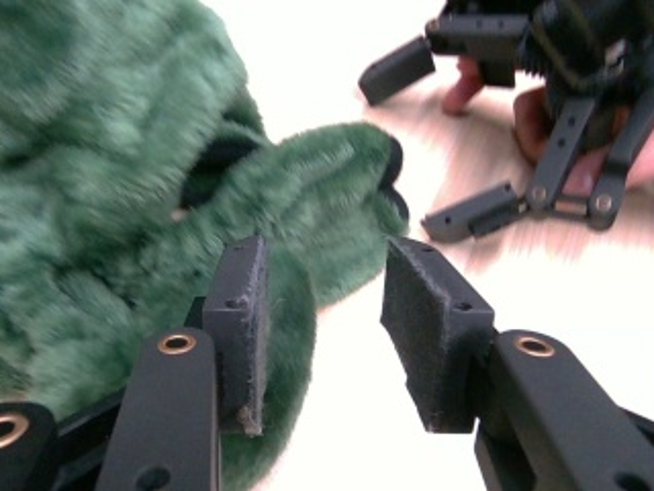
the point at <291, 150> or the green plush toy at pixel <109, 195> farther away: the point at <291, 150>
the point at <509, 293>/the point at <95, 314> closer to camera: the point at <95, 314>
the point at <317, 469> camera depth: 5.8 inches
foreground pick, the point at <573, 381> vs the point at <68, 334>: the point at <573, 381>
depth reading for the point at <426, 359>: 3.2 inches
